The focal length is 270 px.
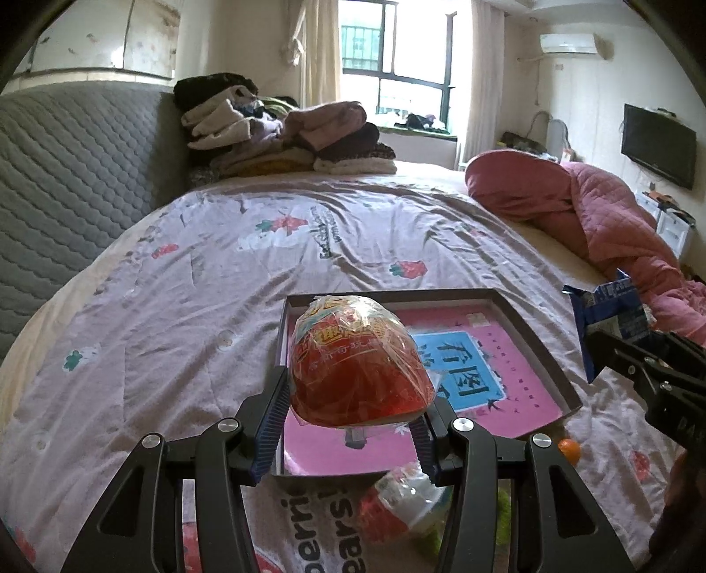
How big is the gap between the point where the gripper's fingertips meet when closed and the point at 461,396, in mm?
176

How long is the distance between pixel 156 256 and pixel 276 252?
0.262 meters

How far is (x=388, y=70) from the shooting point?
2.415 m

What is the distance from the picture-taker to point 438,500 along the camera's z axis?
0.405ft

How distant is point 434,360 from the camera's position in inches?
11.41

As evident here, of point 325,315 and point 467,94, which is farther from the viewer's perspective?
point 467,94

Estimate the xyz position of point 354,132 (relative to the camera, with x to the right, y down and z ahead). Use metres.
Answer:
(0.025, -0.738, 1.024)

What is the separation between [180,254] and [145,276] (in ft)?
0.286

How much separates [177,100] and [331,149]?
0.846m

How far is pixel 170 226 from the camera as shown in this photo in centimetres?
56.0

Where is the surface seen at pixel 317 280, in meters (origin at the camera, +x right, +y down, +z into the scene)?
(-0.048, -0.032, 0.413)

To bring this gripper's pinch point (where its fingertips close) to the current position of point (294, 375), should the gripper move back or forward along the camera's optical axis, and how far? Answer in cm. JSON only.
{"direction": "back", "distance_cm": 3.5}

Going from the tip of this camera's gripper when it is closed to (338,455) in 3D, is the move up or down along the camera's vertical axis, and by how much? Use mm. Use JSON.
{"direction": "down", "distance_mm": 92}

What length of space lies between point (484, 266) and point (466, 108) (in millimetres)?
2825

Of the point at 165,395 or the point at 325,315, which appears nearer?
the point at 325,315

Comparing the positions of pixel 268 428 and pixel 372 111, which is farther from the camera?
pixel 372 111

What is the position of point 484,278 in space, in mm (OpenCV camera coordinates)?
(245, -43, 449)

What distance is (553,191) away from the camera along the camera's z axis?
64.1 centimetres

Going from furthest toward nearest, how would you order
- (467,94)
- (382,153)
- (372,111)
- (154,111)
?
(372,111) > (467,94) > (382,153) > (154,111)

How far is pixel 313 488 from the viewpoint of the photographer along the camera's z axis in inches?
6.90

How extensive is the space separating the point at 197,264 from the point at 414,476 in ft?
1.509

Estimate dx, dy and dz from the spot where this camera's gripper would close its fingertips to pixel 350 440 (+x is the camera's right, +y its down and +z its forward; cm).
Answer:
(0.2, 8.4, 8.2)

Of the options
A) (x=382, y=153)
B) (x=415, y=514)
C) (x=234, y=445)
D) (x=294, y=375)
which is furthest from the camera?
(x=382, y=153)

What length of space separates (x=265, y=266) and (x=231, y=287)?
7.6cm

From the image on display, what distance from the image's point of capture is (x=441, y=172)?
1.293 m

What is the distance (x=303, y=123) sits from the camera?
3.260ft

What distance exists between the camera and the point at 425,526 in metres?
0.119
